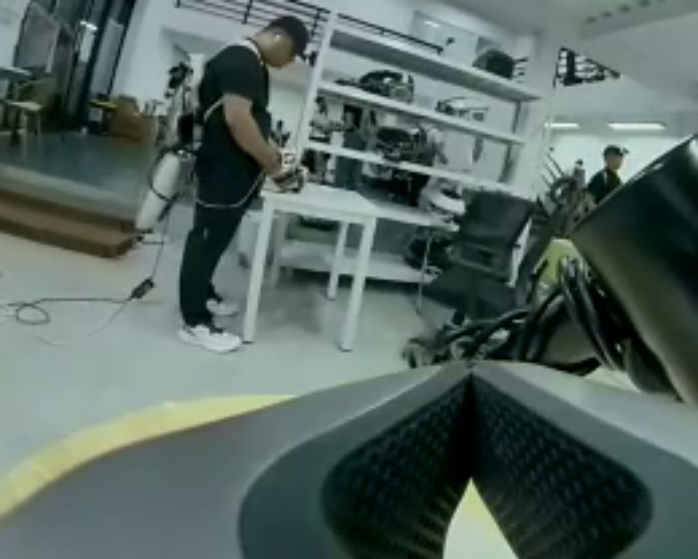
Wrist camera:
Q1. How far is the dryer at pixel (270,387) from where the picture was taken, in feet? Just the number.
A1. Dryer not visible.

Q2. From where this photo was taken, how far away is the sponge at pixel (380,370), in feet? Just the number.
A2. Sponge not found.

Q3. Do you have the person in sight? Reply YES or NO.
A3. YES.

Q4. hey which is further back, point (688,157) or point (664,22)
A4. point (664,22)

